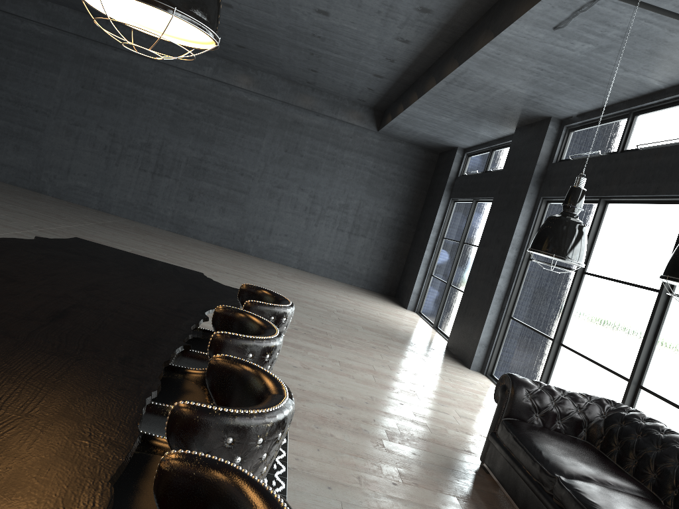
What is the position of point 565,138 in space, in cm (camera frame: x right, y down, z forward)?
(318, -155, 826)

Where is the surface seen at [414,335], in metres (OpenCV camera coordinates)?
(1.28, 1.49, 10.12)

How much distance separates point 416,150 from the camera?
48.1 ft

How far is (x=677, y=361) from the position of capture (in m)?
4.91

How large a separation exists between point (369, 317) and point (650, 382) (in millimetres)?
5785

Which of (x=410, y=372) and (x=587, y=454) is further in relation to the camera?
(x=410, y=372)

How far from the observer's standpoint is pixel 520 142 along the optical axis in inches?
367

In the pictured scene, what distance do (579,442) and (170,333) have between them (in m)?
3.41

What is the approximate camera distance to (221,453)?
1328mm

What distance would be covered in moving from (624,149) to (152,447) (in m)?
6.47

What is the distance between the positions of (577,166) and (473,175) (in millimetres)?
4450

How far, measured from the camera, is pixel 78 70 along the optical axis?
13.9m

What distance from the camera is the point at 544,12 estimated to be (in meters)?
5.16

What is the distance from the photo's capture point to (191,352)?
8.93ft

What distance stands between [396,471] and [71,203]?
12.3 metres

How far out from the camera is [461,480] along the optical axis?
4.31 m

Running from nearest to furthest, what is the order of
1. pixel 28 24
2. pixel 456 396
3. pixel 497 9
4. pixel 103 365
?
pixel 103 365 → pixel 497 9 → pixel 456 396 → pixel 28 24

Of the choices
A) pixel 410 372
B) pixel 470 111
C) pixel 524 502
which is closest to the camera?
pixel 524 502

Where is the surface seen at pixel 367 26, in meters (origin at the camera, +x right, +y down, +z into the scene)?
(0.41, -3.23, 8.57)

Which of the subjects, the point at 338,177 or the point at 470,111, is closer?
the point at 470,111

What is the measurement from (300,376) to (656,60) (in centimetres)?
445

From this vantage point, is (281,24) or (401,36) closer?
(401,36)

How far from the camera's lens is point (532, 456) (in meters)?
3.97
